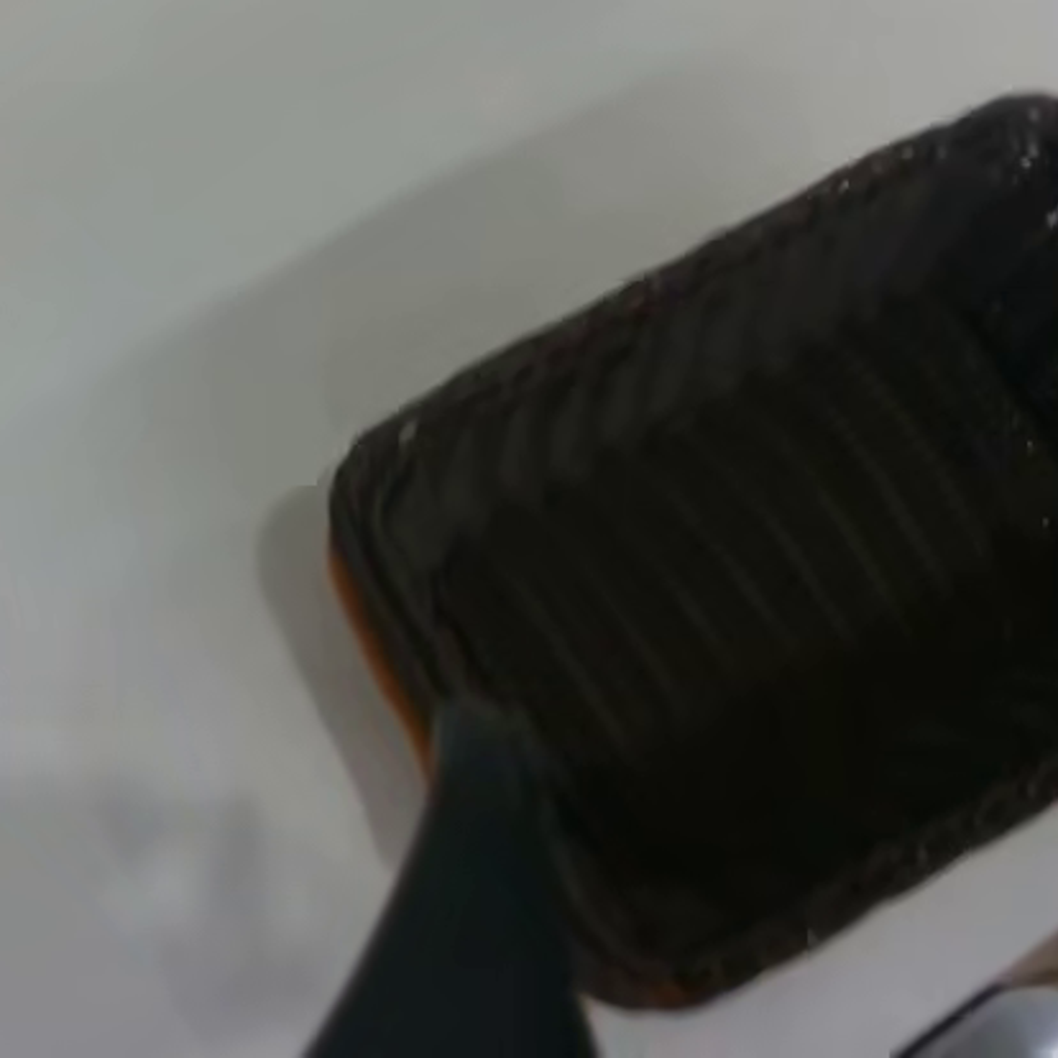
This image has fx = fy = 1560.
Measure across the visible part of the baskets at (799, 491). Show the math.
Physical size ≈ 21.5 cm
Endpoints: (676, 259), (985, 841)
Size in pixels = √((985 - 676)² + (841 - 259)²) = 659 px
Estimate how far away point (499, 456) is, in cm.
56.0
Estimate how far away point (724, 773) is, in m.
0.552
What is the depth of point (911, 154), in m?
0.558
